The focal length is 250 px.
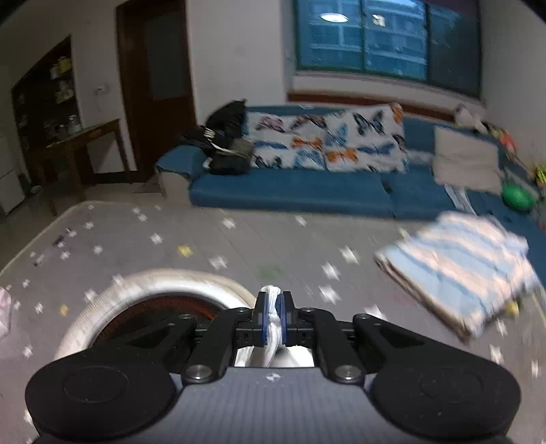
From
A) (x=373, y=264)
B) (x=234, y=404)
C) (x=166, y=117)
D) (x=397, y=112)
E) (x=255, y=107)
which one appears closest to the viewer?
(x=234, y=404)

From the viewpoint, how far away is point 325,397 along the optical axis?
50mm

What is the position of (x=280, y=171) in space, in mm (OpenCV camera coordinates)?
(65, -415, 1558)

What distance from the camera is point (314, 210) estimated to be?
125.7 centimetres

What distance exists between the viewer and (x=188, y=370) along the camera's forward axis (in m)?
0.06

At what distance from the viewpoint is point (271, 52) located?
1.59 metres

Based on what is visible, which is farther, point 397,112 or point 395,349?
point 397,112

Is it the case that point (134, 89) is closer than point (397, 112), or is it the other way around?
point (397, 112)

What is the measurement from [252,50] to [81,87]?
2.12m

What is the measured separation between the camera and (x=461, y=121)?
1.44m

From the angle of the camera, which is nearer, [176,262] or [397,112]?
[176,262]

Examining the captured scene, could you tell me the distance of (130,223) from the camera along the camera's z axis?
52.3cm

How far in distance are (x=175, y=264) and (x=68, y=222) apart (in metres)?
0.45

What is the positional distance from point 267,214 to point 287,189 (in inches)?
34.08

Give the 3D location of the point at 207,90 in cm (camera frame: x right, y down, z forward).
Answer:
(-53.0, -124.5, 185.0)

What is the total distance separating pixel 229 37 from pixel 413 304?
7.094ft

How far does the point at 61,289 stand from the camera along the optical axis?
35.1 centimetres

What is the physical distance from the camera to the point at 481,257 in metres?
0.28

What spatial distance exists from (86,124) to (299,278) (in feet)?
10.64

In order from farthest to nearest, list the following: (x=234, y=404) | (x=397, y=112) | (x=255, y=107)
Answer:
(x=255, y=107)
(x=397, y=112)
(x=234, y=404)

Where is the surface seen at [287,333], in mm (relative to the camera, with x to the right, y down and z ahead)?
(7, 36, 91)

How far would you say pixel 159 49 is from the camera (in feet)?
6.06

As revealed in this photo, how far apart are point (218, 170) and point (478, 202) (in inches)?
65.54
